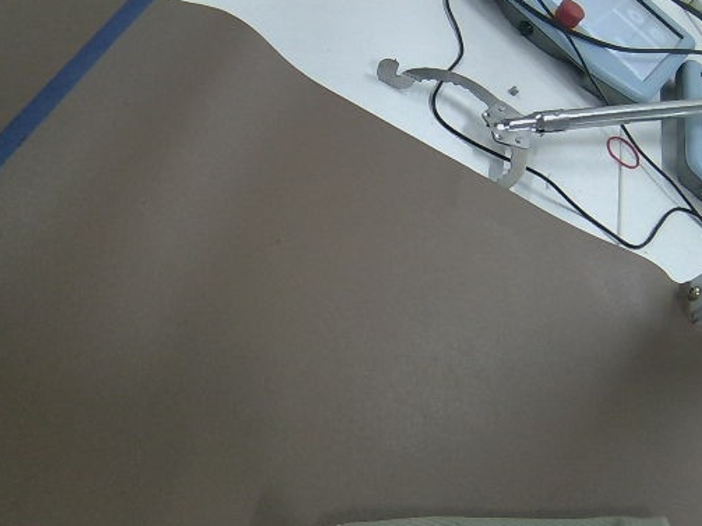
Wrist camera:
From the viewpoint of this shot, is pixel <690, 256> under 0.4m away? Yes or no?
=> no
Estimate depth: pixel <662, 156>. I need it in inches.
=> 27.8in
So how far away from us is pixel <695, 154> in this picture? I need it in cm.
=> 68.0cm
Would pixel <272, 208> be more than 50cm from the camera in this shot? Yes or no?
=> no
